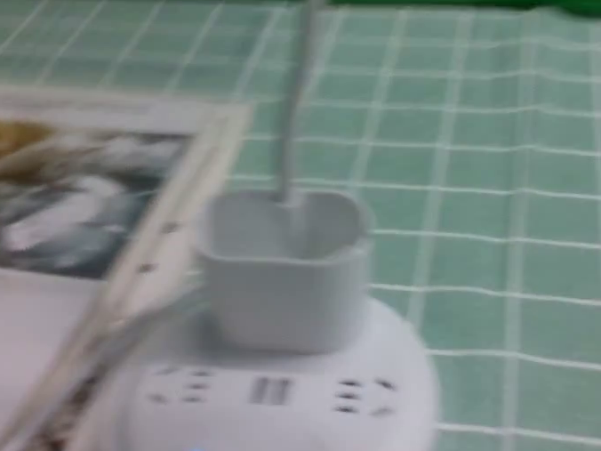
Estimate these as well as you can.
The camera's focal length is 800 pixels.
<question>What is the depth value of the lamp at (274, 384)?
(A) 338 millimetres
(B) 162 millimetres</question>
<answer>(A)</answer>
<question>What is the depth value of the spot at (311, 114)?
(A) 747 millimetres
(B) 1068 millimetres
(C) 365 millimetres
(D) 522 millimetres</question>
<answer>(D)</answer>
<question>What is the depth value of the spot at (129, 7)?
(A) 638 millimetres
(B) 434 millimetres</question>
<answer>(A)</answer>
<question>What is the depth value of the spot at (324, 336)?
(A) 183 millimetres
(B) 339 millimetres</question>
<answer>(B)</answer>
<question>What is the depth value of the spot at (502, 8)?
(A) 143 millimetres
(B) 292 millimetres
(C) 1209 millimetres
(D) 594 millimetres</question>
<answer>(D)</answer>
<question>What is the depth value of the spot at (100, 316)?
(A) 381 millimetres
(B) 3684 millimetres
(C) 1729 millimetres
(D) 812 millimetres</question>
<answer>(A)</answer>
